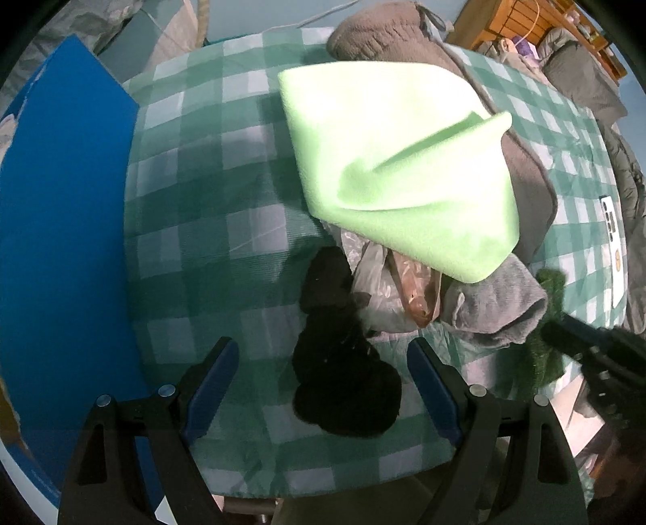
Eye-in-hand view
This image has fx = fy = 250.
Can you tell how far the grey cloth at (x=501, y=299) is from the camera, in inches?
~3.7 in.
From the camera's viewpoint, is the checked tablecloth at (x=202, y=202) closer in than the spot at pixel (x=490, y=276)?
No.
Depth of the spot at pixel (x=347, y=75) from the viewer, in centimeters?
~9.2 cm.
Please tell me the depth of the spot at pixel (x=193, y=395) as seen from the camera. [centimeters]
~6.7 cm.
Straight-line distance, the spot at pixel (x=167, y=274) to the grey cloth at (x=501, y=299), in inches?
~7.3 in.
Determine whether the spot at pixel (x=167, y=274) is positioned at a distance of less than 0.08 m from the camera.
No.
